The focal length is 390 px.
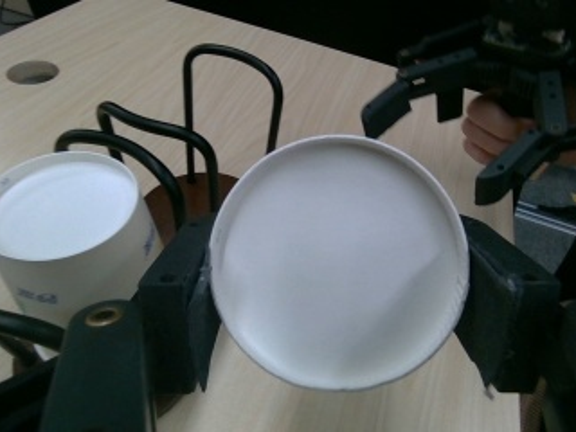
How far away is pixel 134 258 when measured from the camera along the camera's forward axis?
14.8 cm

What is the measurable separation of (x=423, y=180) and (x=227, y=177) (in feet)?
0.862

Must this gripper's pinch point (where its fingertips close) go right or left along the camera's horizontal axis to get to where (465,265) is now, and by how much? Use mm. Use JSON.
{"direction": "right", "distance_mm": 25}

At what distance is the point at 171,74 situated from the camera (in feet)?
1.472

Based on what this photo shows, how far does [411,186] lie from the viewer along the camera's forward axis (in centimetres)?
8.3

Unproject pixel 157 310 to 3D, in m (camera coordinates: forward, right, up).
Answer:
(0.070, -0.023, -0.017)

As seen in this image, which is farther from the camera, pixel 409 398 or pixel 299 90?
pixel 299 90

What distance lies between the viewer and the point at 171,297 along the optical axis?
0.069 metres

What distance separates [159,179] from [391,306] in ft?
0.393

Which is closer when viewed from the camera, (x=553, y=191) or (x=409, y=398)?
(x=409, y=398)

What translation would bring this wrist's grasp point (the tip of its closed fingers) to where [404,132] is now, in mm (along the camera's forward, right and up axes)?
(315, 117, 100)

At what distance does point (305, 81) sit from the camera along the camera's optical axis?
1.557ft

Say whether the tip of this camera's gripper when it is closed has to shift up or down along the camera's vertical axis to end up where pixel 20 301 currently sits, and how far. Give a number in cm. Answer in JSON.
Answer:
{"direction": "down", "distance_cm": 2.3}

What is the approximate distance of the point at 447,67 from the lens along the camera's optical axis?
23.6 cm

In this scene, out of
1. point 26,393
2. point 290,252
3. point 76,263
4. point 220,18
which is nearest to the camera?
point 26,393

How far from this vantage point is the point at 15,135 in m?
0.353

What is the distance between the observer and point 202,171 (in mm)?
351

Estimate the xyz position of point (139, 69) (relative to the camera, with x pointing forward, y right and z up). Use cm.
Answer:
(44.8, -17.0, 16.8)

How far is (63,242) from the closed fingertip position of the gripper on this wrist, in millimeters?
88

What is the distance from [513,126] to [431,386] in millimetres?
176

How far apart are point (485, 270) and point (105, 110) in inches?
7.28

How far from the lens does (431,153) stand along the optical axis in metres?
0.408

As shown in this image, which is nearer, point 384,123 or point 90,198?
point 90,198

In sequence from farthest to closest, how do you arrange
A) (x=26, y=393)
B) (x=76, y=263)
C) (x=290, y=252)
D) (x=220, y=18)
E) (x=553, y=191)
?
(x=553, y=191)
(x=220, y=18)
(x=76, y=263)
(x=290, y=252)
(x=26, y=393)

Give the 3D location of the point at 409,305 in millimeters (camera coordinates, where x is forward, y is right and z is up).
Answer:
(82, 26, -19)

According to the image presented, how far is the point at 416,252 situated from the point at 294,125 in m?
0.347
